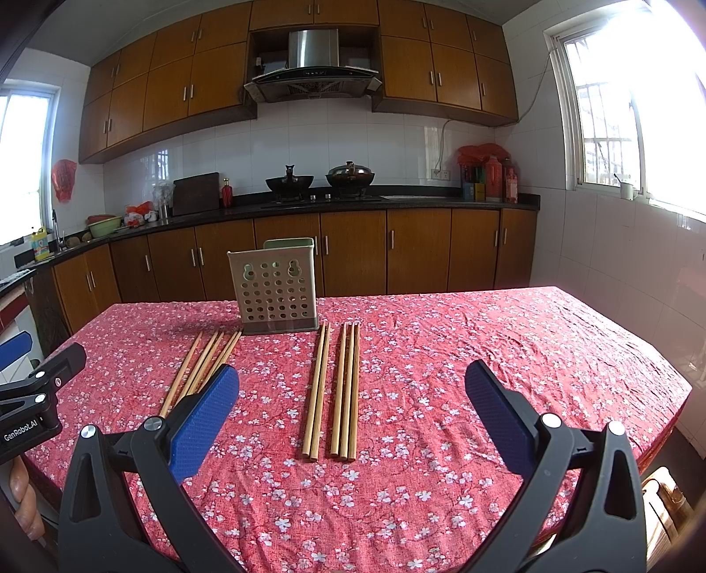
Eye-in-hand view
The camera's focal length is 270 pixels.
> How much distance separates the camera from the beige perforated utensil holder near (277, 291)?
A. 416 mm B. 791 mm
A
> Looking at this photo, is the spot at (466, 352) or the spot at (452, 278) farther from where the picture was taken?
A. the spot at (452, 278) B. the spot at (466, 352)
A
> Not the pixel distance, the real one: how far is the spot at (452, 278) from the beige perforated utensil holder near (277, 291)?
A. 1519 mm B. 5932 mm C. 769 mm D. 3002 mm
A
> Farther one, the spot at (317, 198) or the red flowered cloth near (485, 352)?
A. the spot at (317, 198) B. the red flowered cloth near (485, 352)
A
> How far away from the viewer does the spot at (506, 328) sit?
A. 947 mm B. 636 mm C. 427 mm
C
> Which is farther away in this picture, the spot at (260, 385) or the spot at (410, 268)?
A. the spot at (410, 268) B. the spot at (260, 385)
A
